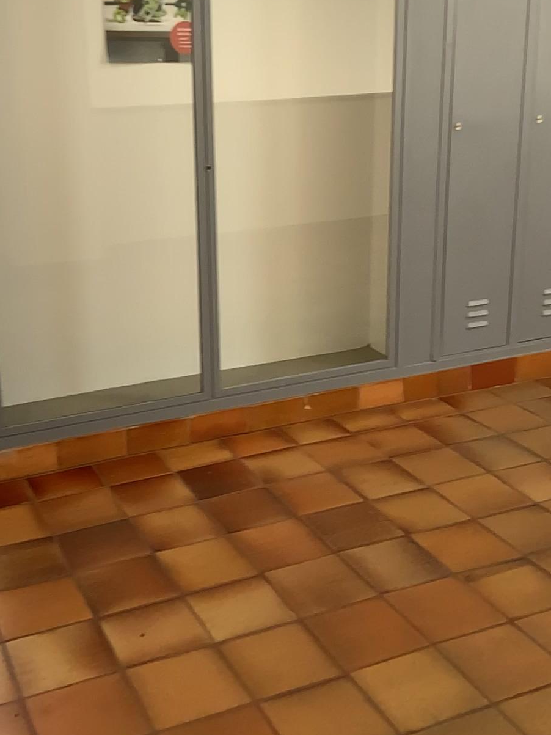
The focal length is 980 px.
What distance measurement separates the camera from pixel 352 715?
7.85 feet

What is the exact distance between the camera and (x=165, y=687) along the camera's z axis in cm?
247

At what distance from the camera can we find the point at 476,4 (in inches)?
150

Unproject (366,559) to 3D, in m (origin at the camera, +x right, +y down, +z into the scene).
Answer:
(0.27, 0.58, 3.04)

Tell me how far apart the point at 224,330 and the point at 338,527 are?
125 centimetres

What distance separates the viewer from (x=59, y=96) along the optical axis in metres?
3.56

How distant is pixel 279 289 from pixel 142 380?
0.73 meters

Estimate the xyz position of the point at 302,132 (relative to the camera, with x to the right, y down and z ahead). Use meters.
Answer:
(0.12, -0.99, 4.08)

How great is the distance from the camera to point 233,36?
3.80 meters

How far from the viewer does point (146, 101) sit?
373cm

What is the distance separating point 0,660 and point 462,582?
1308 mm

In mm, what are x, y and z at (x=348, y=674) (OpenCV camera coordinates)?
(179, 760, 2533)

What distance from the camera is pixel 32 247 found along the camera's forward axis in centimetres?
369

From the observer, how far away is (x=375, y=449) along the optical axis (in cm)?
379

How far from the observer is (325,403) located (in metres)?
4.15

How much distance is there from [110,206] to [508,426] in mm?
1812
